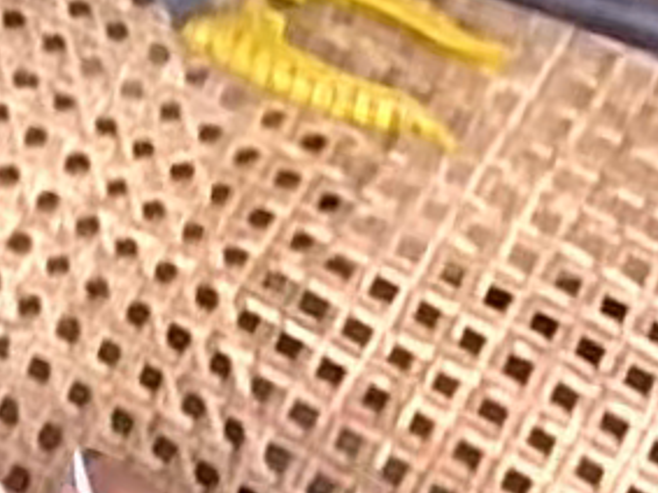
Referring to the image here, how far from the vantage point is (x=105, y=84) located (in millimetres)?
513

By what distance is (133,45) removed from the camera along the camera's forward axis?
20.40 inches

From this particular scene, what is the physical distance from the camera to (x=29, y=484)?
46.8 centimetres

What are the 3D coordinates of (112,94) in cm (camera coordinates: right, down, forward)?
(-7.5, -5.3, 51.2)

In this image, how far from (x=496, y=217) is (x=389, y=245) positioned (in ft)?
0.119

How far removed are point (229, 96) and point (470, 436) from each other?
0.464 ft

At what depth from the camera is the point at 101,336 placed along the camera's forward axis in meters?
0.483

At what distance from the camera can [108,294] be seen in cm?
48.8

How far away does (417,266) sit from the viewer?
48.9 centimetres

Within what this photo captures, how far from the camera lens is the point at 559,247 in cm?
49.0

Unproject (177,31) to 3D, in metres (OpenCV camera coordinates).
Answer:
(-0.053, -0.075, 0.516)

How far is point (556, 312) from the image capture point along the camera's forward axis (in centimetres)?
48.4

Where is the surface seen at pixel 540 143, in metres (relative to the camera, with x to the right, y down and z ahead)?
(0.071, -0.035, 0.503)

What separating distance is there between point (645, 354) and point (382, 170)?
103 millimetres

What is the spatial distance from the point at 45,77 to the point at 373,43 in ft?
0.376

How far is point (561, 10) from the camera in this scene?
0.502m
